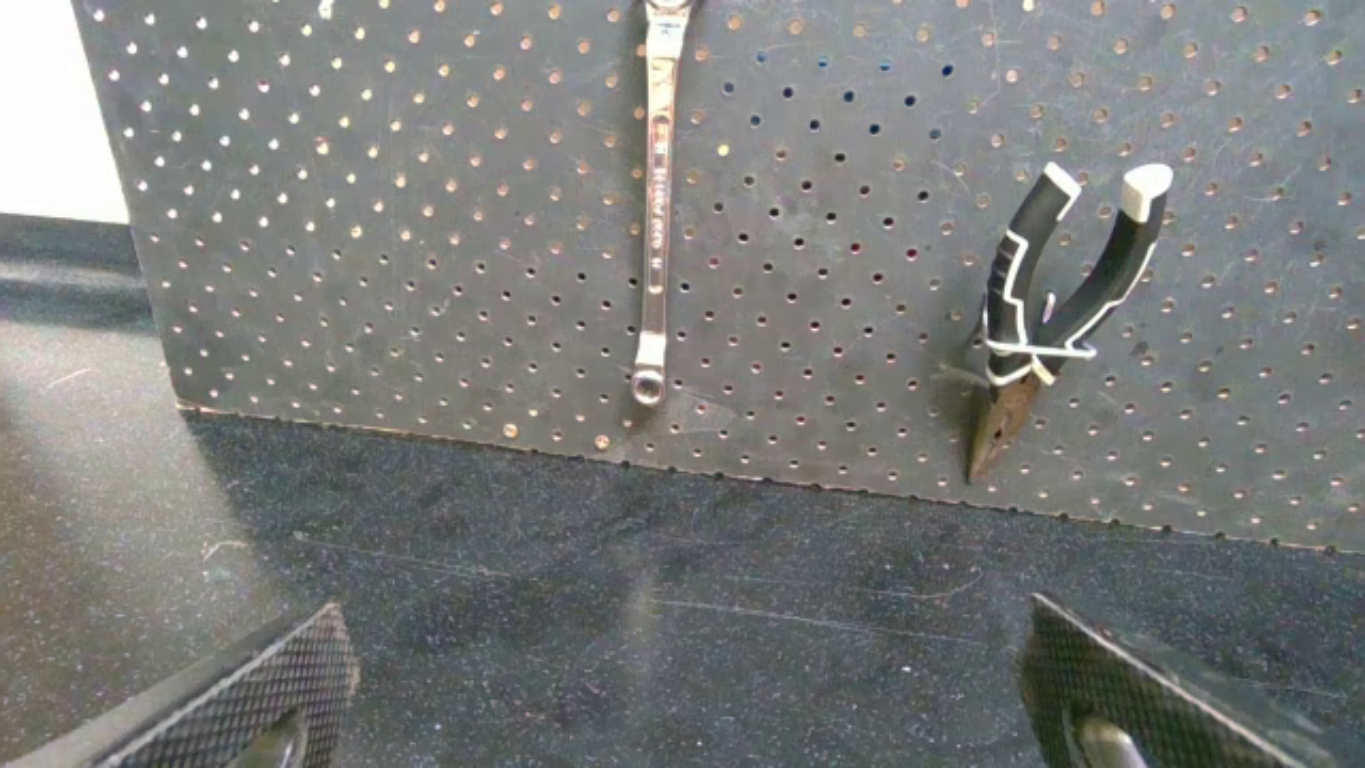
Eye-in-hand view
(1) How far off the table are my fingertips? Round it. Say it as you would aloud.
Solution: fifteen centimetres
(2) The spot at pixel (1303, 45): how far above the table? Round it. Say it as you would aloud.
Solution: twenty-two centimetres
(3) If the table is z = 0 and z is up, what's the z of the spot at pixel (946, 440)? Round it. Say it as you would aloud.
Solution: four centimetres
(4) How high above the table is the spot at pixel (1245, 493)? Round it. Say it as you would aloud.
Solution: three centimetres
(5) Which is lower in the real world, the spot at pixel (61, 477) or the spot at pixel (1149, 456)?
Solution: the spot at pixel (61, 477)
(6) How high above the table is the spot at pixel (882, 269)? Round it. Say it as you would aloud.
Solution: twelve centimetres
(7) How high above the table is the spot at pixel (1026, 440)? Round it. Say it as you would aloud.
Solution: four centimetres
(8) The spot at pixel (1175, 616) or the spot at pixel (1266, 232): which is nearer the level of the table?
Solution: the spot at pixel (1175, 616)
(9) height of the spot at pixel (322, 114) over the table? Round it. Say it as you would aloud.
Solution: seventeen centimetres
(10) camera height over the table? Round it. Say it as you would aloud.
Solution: twenty-three centimetres
